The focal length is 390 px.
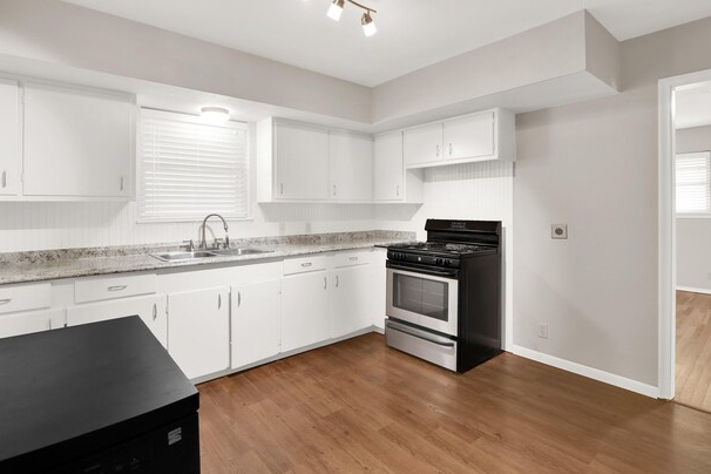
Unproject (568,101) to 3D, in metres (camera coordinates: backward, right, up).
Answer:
(-3.06, 1.66, 1.06)

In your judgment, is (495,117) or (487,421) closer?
(487,421)

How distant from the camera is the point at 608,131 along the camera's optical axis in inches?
115

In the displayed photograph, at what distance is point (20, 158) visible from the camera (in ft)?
7.80

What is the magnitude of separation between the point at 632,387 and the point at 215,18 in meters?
3.83

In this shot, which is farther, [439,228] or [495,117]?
[439,228]

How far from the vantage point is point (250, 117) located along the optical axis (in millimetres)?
3573

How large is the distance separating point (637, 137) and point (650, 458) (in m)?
2.03

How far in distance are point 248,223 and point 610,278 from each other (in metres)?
3.09

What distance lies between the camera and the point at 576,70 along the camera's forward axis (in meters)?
2.43

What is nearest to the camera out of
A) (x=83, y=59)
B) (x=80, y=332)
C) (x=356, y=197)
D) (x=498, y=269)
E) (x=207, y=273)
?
(x=80, y=332)

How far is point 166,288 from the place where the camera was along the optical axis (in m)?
2.69

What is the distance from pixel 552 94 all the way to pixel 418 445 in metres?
2.55

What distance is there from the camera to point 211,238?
11.6 ft

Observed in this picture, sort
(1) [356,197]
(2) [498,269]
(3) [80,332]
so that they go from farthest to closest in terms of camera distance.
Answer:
(1) [356,197]
(2) [498,269]
(3) [80,332]

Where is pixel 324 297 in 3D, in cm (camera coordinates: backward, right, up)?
(-361, -29, -56)

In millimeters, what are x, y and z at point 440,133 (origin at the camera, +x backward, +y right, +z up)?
(-3611, 784, 960)

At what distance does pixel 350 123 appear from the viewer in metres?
3.88

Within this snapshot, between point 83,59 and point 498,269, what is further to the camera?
point 498,269

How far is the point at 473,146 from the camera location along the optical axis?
3351mm

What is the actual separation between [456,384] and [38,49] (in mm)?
3419

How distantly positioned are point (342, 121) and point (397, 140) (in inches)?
26.1

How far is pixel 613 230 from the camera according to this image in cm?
292
